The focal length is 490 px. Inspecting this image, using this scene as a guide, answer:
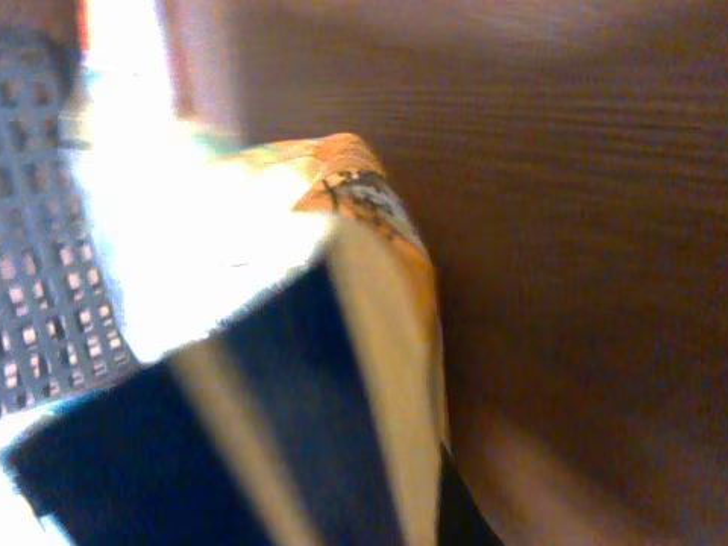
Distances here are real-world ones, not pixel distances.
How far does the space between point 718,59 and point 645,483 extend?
0.212 ft

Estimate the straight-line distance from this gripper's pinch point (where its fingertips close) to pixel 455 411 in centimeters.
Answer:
3.0

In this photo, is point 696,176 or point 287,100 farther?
point 287,100

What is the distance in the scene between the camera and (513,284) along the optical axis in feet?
0.30

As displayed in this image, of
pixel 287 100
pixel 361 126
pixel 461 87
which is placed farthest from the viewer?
pixel 287 100

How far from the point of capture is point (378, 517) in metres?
0.06

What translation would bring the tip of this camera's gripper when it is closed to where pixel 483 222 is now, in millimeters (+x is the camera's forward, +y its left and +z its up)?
(2, -16, 45)

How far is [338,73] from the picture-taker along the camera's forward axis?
5.08 inches

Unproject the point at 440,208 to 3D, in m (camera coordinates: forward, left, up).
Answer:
(0.106, -0.017, 0.014)

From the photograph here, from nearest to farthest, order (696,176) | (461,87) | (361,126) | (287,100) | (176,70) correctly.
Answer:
(696,176)
(461,87)
(361,126)
(287,100)
(176,70)

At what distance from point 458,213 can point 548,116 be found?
29 mm

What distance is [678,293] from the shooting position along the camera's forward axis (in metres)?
0.07

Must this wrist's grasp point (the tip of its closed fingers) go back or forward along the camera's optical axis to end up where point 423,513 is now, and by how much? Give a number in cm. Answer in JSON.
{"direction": "back", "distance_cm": 3.2}

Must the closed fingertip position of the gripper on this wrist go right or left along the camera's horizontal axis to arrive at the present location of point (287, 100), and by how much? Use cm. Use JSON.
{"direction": "left", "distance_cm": 3.2}

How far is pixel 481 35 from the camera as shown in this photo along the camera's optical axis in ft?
0.28

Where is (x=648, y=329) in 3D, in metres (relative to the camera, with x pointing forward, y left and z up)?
(0.071, -0.043, -0.009)

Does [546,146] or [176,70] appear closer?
[546,146]

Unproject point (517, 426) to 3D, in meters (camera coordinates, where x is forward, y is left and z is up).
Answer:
(0.102, -0.033, -0.033)

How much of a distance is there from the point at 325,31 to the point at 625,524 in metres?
0.13

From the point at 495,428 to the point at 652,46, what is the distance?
8.1 cm

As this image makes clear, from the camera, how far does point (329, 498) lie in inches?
2.41

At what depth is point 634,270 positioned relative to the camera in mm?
71

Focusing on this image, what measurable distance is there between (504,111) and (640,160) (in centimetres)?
2.7

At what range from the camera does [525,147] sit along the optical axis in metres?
0.08

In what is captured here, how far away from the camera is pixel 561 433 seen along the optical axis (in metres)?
0.09

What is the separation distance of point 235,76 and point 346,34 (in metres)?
0.09
